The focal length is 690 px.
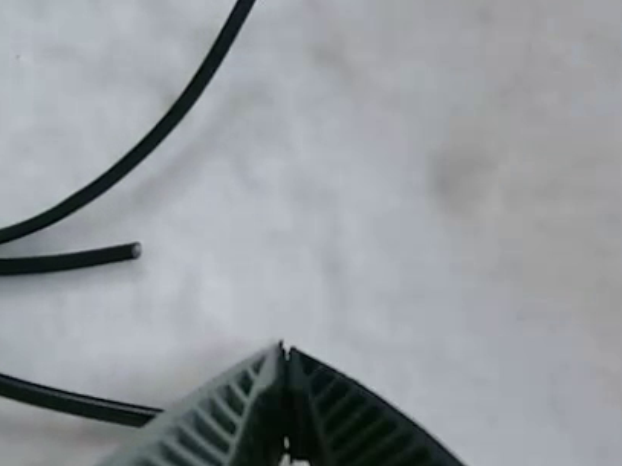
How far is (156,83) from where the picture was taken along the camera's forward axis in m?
0.144

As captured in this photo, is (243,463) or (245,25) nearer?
(243,463)

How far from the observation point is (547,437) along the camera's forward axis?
12.7cm

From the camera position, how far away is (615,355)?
0.417ft

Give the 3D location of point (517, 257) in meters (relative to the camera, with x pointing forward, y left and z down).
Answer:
(0.131, -0.039, 0.005)

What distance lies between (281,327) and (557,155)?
6.2 centimetres

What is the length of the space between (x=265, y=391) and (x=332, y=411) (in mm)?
13

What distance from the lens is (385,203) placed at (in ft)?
0.443

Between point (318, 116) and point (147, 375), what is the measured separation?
62mm

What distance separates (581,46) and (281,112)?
5.9cm

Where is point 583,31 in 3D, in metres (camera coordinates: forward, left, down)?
(0.133, -0.052, -0.039)

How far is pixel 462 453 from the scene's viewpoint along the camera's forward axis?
129 millimetres

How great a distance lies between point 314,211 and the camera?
0.137 metres

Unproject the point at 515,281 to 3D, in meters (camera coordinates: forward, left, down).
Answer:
(0.131, -0.039, 0.009)

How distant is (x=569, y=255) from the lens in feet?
0.426

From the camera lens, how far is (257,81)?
0.463 feet

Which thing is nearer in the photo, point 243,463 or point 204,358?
point 243,463

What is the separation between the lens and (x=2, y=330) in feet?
0.468

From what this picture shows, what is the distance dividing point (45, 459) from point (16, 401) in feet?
0.043

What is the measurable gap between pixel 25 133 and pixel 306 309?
70mm
